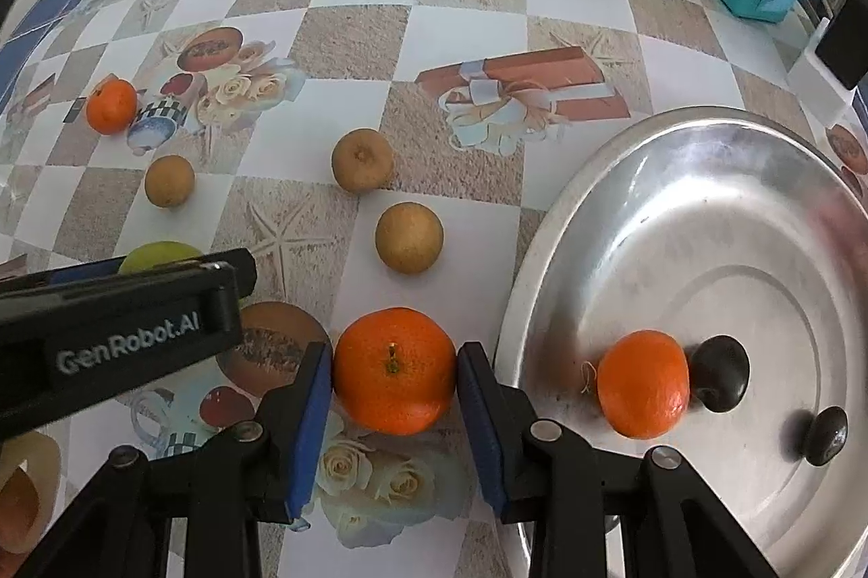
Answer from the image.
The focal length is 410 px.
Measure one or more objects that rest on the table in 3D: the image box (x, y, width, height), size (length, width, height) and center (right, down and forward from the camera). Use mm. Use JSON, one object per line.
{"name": "brown longan fruit", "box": [331, 128, 63, 66], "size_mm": [23, 22, 20], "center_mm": [-28, -50, 163]}

